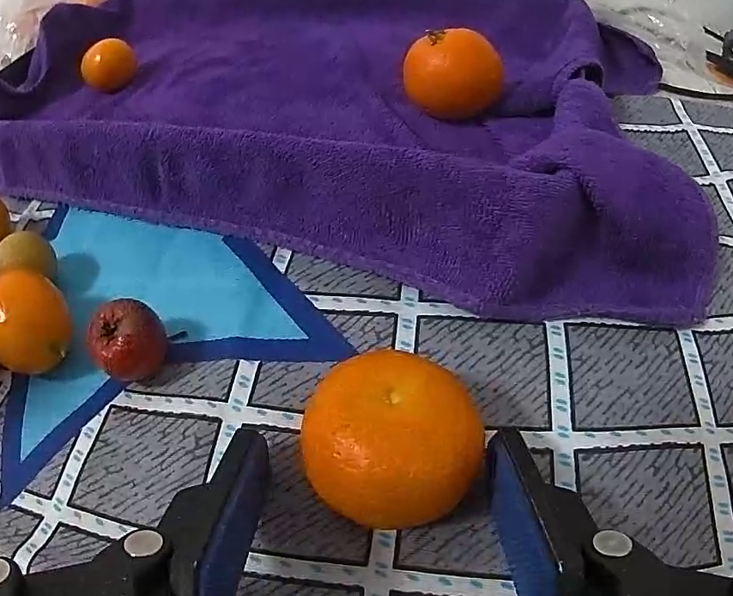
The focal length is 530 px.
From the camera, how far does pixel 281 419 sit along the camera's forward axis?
13.2 cm

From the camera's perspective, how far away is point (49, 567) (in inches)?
4.02

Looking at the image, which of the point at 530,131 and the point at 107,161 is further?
the point at 530,131

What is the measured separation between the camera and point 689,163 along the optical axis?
7.74 inches

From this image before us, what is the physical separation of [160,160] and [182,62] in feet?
0.493

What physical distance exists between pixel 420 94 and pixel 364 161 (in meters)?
0.079

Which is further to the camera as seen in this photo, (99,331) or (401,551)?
(99,331)

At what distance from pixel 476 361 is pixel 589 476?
0.142ft

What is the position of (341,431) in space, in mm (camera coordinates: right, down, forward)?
(-5, 27, 104)

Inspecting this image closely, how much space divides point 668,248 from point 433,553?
108 mm

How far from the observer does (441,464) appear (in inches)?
3.98

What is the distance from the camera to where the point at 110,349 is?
131mm

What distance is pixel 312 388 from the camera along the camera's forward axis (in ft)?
0.455

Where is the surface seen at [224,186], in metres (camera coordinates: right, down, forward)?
(-0.046, -0.036, 0.166)

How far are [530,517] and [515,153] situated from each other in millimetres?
144

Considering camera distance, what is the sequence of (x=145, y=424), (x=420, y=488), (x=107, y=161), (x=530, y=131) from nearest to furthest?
(x=420, y=488)
(x=145, y=424)
(x=107, y=161)
(x=530, y=131)

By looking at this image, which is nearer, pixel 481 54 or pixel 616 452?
pixel 616 452

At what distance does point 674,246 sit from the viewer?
13.8 centimetres

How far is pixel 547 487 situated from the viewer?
8.9 centimetres

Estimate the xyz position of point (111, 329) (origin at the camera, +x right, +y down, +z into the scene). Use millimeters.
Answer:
(-70, 8, 134)

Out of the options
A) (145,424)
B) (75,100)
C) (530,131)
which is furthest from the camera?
(75,100)

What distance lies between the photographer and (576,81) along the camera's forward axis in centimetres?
17.5

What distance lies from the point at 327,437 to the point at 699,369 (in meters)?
0.107
